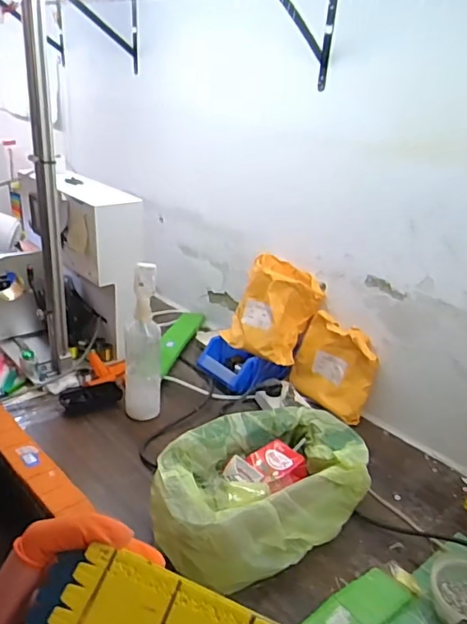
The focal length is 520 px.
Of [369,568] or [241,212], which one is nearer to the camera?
[369,568]

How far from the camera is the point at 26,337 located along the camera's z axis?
112.1 cm

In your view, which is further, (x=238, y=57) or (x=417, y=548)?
(x=238, y=57)

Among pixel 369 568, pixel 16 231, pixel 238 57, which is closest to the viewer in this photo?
pixel 369 568

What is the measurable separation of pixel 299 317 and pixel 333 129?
336mm

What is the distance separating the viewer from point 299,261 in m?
1.029

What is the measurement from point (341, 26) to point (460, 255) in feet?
1.416

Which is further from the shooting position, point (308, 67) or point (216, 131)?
point (216, 131)

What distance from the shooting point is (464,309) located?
2.621ft

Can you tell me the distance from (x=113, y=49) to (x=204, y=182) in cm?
45.9

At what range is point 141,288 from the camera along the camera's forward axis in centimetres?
85.4

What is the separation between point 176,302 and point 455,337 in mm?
763

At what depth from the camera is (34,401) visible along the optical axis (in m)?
0.947

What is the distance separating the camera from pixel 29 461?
77.3 centimetres

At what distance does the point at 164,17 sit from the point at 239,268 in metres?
0.577

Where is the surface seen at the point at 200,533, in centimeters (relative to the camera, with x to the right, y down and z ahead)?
(-3.8, 25.6, 58.3)

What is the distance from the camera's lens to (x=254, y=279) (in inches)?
40.05

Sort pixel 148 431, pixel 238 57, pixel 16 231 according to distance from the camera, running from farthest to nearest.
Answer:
pixel 16 231, pixel 238 57, pixel 148 431

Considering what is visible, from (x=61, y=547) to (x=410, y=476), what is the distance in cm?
70.0

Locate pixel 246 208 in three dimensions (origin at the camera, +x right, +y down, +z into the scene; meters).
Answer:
(0.027, -0.216, 1.118)

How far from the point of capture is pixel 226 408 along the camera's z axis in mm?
952

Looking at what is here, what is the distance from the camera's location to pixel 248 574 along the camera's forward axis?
587mm

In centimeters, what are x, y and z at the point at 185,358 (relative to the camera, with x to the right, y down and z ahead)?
(-10.4, 10.3, 112.3)
